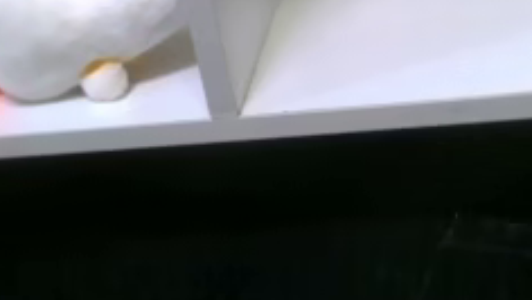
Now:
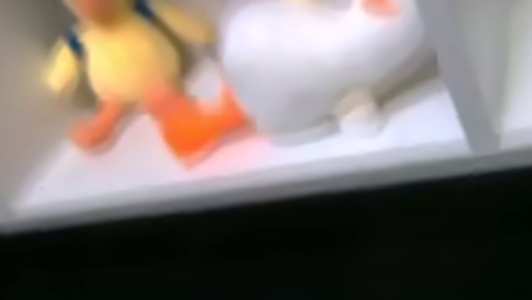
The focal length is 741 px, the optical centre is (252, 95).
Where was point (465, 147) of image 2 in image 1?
[206, 119]
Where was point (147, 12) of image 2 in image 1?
out of view
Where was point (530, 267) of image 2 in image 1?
[261, 262]
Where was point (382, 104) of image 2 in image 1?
[133, 83]
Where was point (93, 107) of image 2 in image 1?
out of view
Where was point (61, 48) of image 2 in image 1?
out of view
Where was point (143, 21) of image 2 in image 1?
out of view
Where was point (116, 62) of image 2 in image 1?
out of view
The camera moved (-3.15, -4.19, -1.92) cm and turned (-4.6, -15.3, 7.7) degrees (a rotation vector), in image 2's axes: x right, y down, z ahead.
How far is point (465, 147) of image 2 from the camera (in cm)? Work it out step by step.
In image 1: (206, 119)
Lens distortion: small
Without the rotation = (206, 119) rotated by (4.6, 15.3, -7.7) degrees = (405, 52)
Disparity in y = 52 − 147 = -95 px
Pixels from centre = 52 − 95 = -43 px
Depth = (focal length × move down − pixels from centre × move ahead) ÷ disparity = (741 × (-4.19) − (-43) × (-1.92)) ÷ (-95) = (-3104.79 − 82.56) ÷ (-95) = -3187.35 ÷ (-95) = 33.6 cm
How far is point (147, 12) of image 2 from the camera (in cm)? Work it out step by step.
In image 1: out of view, so can't triangulate
Depth ≈ 51.5 cm
